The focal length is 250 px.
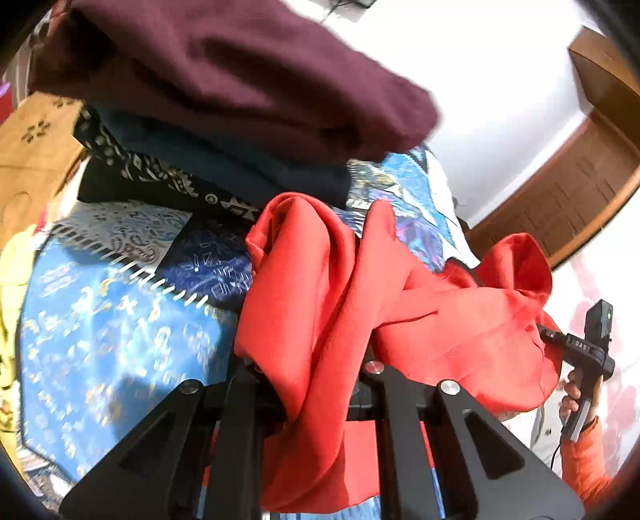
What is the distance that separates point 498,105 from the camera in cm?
111.2

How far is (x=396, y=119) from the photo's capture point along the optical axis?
5.22 inches

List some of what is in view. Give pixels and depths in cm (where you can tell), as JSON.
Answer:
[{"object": "maroon sweater", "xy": [224, 76], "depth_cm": 8.5}, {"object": "red garment", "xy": [343, 303]}, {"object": "dark patterned garment", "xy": [168, 180], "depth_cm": 17.9}]

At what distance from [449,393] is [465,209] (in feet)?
7.92

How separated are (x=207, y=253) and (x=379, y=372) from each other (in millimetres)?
185

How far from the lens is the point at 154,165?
0.16m

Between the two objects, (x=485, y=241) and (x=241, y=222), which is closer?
(x=241, y=222)

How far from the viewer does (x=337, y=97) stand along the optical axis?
4.31 inches

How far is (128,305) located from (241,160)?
0.14 m

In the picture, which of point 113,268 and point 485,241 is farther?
point 485,241

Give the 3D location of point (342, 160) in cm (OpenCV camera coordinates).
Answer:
(1.6, -7.3, 17.4)

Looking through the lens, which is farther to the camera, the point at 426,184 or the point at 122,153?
the point at 426,184

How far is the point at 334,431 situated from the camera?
0.06m

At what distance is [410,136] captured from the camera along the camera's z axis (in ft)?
0.47

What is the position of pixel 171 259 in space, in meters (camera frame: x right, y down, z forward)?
(-0.126, 0.000, 0.180)

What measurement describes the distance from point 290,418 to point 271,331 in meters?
0.03

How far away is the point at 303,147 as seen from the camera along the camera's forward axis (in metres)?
0.14

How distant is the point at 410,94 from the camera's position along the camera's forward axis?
138 mm
